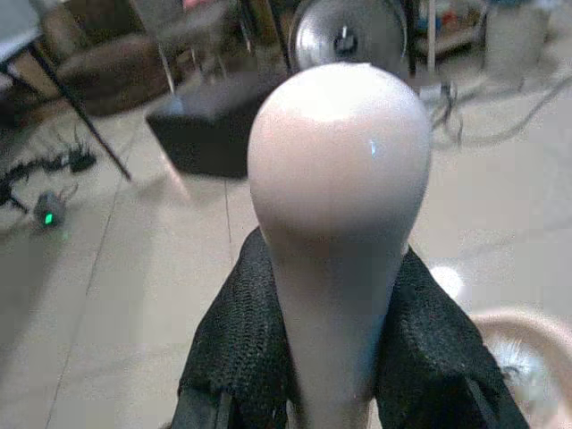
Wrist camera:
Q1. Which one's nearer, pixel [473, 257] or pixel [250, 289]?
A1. pixel [250, 289]

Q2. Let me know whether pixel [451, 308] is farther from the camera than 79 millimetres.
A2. no

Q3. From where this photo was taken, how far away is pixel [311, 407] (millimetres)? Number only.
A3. 72

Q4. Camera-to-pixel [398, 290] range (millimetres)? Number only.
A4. 64

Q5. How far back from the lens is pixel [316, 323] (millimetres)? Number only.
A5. 56

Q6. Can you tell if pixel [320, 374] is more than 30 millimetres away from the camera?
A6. yes

